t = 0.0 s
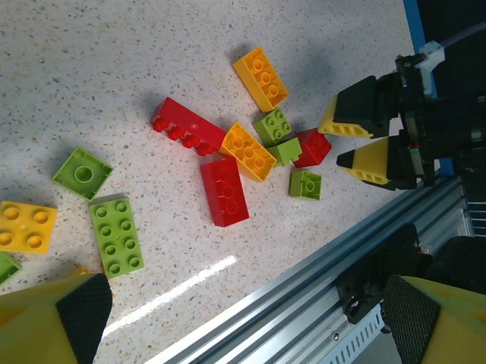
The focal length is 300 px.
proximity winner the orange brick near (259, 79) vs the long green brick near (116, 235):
the long green brick
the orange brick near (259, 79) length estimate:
6 centimetres
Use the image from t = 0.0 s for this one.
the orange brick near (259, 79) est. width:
4 centimetres
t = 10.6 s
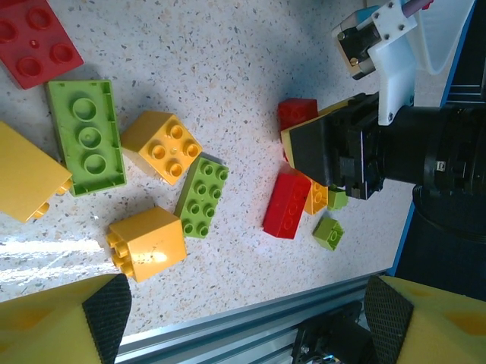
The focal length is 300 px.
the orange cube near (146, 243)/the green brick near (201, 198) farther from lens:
the green brick
